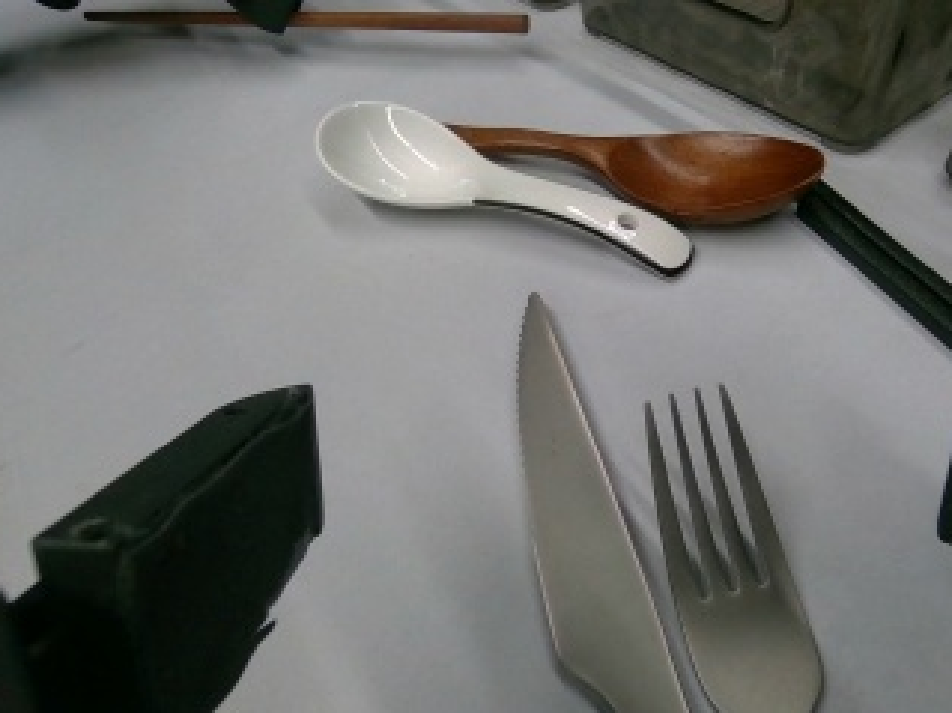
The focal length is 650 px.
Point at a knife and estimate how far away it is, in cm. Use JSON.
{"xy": [601, 613], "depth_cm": 12.7}
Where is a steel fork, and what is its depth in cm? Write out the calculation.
Pixel: (741, 616)
Opposite edges: (671, 577), (778, 541)
Size in the image = sqrt((778 - 671)**2 + (577 - 541)**2) = 113 px
Real size ~ 2.3 cm
Depth = focal length * real size / size in the image = 650 * 2.3 / 113 = 13.2 cm
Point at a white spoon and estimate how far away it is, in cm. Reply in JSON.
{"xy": [389, 153], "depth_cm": 22.4}
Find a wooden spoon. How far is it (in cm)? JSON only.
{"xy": [711, 177], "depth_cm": 19.1}
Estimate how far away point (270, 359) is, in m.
0.186
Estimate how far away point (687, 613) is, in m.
0.126
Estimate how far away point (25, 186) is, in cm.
26.9
